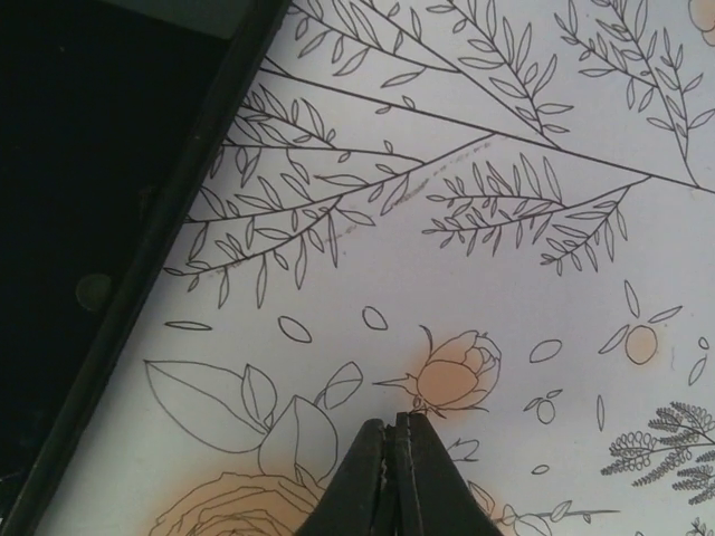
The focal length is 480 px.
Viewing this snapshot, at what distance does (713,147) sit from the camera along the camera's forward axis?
105 millimetres

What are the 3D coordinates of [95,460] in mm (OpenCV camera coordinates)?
(-45, 33, 85)

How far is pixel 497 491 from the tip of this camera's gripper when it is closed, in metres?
0.03

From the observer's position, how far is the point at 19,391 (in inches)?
3.21

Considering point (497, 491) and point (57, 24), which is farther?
point (497, 491)

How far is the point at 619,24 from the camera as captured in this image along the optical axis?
9.8 cm

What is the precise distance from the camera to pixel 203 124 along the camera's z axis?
8.3 centimetres

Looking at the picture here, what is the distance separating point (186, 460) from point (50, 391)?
0.083 ft

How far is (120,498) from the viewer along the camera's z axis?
8.7 centimetres

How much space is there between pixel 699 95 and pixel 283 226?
0.321 feet

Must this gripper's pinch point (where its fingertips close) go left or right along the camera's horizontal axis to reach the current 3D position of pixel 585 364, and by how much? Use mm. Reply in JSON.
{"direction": "right", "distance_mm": 42}

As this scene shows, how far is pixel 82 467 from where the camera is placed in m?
0.09

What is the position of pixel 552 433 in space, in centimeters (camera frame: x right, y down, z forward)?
(4.3, 3.6, 10.2)

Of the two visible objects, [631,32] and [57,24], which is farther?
[631,32]

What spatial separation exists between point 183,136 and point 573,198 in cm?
7.7

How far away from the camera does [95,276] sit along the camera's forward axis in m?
0.08

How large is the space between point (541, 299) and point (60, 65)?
3.79 inches

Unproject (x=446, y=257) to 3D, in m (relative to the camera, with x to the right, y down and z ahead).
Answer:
(0.018, -0.002, 0.095)

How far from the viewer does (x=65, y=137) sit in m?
0.08

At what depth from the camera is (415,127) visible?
92 millimetres

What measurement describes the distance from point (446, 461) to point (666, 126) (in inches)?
3.47

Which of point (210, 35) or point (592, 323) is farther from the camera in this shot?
point (592, 323)

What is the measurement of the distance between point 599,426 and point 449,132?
0.07 metres

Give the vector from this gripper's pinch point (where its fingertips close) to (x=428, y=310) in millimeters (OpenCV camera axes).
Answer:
(6, -26, 0)
